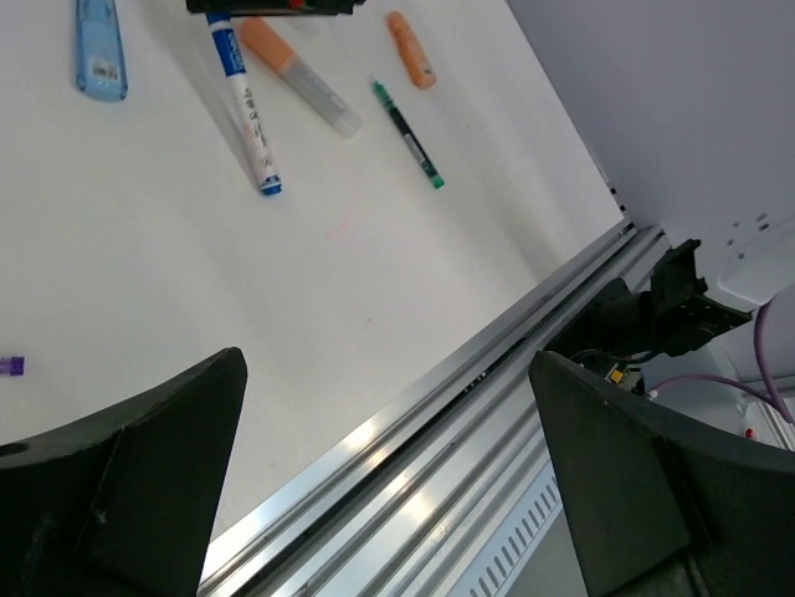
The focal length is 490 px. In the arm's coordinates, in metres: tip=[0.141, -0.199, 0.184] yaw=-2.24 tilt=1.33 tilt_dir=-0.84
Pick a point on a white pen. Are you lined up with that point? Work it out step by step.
White pen: at (242, 105)
Spot straight below the gripper: (218, 433)
Error right in the image: about -0.026 m (measured in the arm's xy plane; from this camera angle, the point appears right of the landing spot)
Error up in the image: about 0.214 m
Image right, in the arm's axes = (cos(yaw), sin(yaw)) = (cos(-2.24), sin(-2.24)) = (-0.620, -0.784)
Image up, in the arm's axes = (-sin(yaw), cos(yaw)) = (0.784, -0.620)
Move = error right * image right + error up * image up = -0.026 * (-0.620, -0.784) + 0.214 * (0.784, -0.620) = (0.184, -0.112) m
Goal = tip + move = (0.141, -0.199) + (0.184, -0.112) = (0.325, -0.311) m
Distance to move = sqrt(0.184^2 + (-0.112)^2) = 0.215 m
Lined up (within 0.02 m)? 0.215 >= 0.02, so no
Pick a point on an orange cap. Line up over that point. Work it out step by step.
Orange cap: at (410, 65)
Spot straight below the gripper: (218, 433)
Error right in the image: about 0.128 m
Error up in the image: about 0.374 m
Image right, in the arm's axes = (cos(yaw), sin(yaw)) = (cos(-2.24), sin(-2.24)) = (-0.620, -0.784)
Image up, in the arm's axes = (-sin(yaw), cos(yaw)) = (0.784, -0.620)
Move = error right * image right + error up * image up = 0.128 * (-0.620, -0.784) + 0.374 * (0.784, -0.620) = (0.214, -0.332) m
Goal = tip + move = (0.141, -0.199) + (0.214, -0.332) = (0.355, -0.531) m
Distance to move = sqrt(0.214^2 + (-0.332)^2) = 0.395 m
Lined up to begin with (within 0.02 m)? 0.395 >= 0.02, so no
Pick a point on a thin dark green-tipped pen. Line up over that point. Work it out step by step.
Thin dark green-tipped pen: at (409, 136)
Spot straight below the gripper: (218, 433)
Error right in the image: about 0.129 m
Error up in the image: about 0.283 m
Image right, in the arm's axes = (cos(yaw), sin(yaw)) = (cos(-2.24), sin(-2.24)) = (-0.620, -0.784)
Image up, in the arm's axes = (-sin(yaw), cos(yaw)) = (0.784, -0.620)
Move = error right * image right + error up * image up = 0.129 * (-0.620, -0.784) + 0.283 * (0.784, -0.620) = (0.142, -0.277) m
Goal = tip + move = (0.141, -0.199) + (0.142, -0.277) = (0.283, -0.476) m
Distance to move = sqrt(0.142^2 + (-0.277)^2) = 0.311 m
Lined up to begin with (within 0.02 m)? 0.311 >= 0.02, so no
